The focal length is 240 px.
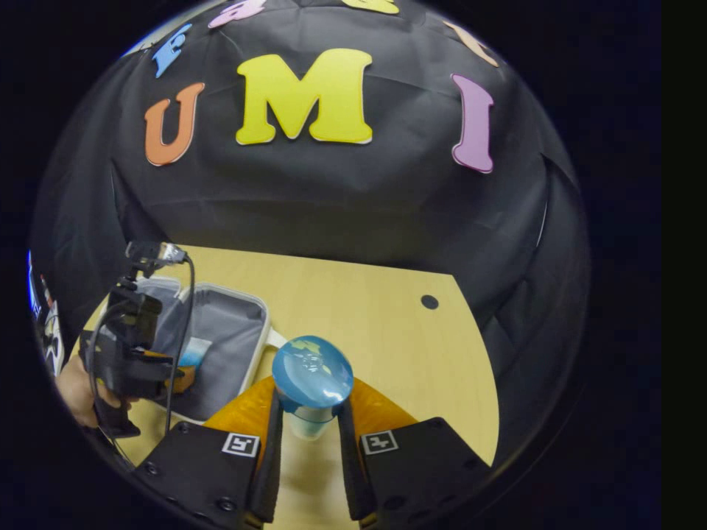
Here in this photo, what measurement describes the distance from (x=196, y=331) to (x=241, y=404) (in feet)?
1.276

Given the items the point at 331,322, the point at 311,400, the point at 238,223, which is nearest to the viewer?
the point at 311,400

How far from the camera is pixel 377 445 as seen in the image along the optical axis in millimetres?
60

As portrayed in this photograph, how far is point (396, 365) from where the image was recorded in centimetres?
41.5

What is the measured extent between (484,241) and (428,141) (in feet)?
1.267

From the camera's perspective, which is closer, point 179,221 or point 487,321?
point 179,221

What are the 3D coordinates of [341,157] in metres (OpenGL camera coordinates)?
(-0.018, 0.320, -0.583)

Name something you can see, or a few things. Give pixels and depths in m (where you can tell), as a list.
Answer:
- suitcase [223,336]
- round blue lid [311,375]: 0.089 m
- wooden table [367,316]: 0.529 m

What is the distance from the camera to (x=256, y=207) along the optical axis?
0.654 metres

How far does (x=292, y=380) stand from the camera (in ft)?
0.284

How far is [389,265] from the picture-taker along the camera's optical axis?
0.780 m

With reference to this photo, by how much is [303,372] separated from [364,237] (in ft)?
2.134

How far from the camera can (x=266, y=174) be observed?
599 mm

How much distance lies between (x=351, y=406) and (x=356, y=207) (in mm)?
627

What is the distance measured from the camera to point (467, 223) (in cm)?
68.0

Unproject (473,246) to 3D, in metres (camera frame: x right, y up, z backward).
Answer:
(0.395, 0.074, -0.726)

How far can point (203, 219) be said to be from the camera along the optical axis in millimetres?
673

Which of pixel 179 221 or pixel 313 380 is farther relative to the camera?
pixel 179 221
